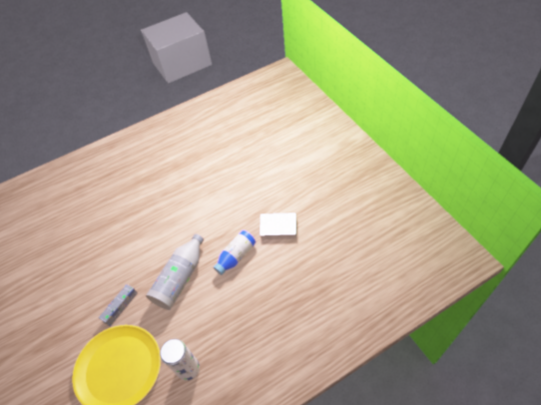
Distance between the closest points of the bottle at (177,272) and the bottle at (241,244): 4.1 cm
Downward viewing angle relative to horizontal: 54 deg
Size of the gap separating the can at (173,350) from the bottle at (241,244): 20.6 cm
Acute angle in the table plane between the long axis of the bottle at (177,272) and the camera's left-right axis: 65 deg
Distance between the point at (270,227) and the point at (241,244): 9.9 cm
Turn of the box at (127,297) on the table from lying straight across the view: 58 deg
